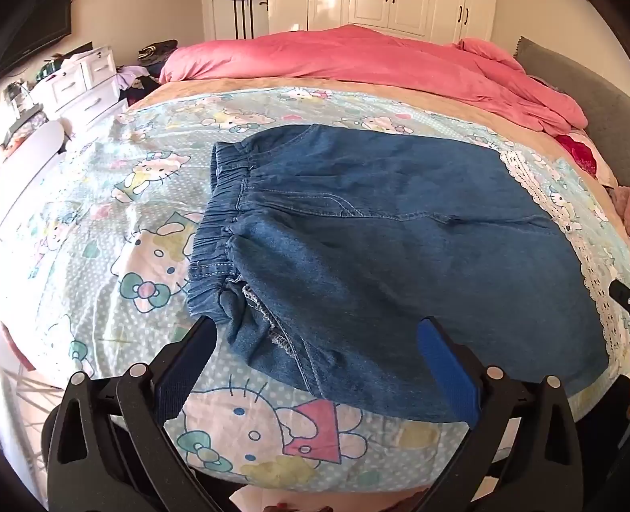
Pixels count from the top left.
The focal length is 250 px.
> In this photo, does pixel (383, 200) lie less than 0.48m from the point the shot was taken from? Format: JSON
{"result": true}
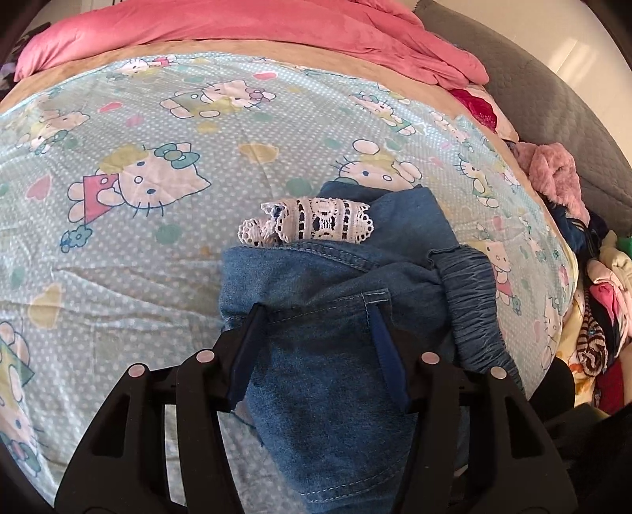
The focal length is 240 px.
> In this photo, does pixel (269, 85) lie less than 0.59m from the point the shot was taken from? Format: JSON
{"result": true}
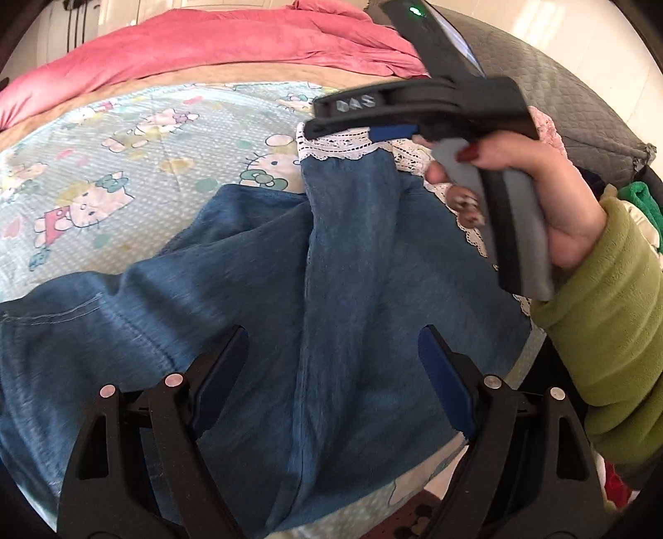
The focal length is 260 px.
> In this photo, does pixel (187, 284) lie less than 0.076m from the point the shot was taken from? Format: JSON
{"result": false}
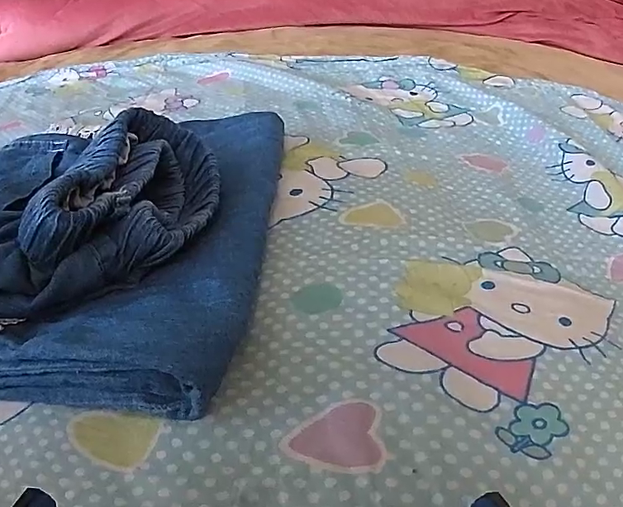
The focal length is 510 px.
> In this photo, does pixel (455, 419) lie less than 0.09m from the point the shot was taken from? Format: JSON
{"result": false}
